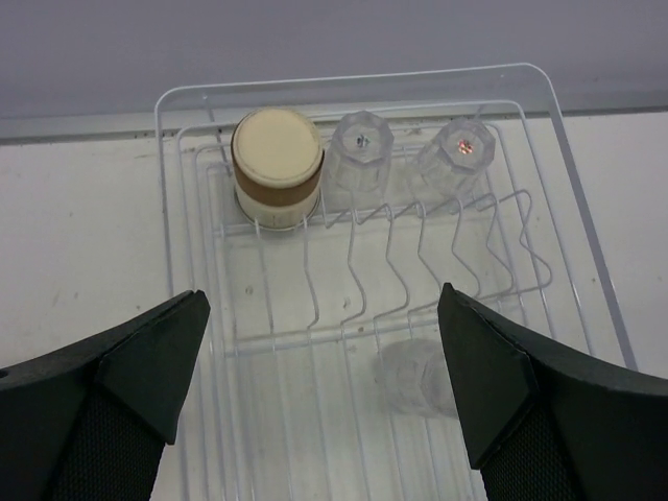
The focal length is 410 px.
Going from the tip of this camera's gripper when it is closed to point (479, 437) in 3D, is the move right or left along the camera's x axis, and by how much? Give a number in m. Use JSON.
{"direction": "right", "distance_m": 0.045}

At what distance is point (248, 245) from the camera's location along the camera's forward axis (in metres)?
0.383

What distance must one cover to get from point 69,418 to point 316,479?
1.021 feet

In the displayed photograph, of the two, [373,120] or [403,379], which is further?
[403,379]

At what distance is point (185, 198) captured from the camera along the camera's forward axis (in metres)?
0.386

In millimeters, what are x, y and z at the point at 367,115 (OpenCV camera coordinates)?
(22, -109, 321)

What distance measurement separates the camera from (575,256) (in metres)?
0.418

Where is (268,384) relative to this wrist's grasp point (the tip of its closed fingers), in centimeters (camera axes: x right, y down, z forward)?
(-5.5, 9.0, 20.7)

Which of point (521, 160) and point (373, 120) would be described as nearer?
point (373, 120)

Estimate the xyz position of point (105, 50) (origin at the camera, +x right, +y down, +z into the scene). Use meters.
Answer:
(-0.188, -0.162, 0.322)

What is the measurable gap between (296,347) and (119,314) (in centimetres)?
15.8

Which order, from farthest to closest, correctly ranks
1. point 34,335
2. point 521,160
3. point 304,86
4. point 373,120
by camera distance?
point 521,160, point 304,86, point 34,335, point 373,120

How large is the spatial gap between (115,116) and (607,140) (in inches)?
21.01

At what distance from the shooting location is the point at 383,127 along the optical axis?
319 millimetres

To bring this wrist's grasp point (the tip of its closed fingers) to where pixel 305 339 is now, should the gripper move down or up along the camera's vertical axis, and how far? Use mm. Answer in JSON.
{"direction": "down", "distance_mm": 53}

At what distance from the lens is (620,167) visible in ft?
1.486

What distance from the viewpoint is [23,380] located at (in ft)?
0.243

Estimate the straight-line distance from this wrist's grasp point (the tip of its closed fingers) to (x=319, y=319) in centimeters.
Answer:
22.9

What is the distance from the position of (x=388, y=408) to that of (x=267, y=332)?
12.8 centimetres

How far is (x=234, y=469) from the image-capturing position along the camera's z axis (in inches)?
13.26

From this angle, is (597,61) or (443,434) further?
(597,61)

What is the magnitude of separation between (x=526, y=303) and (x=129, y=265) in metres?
0.378

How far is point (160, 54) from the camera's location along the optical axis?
33.5 centimetres

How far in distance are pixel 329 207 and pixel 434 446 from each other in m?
0.240

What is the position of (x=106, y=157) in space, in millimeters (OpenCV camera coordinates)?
(-225, -93, 388)

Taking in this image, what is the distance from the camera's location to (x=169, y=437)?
120mm

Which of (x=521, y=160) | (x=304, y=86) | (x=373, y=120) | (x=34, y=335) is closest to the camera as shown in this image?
(x=373, y=120)
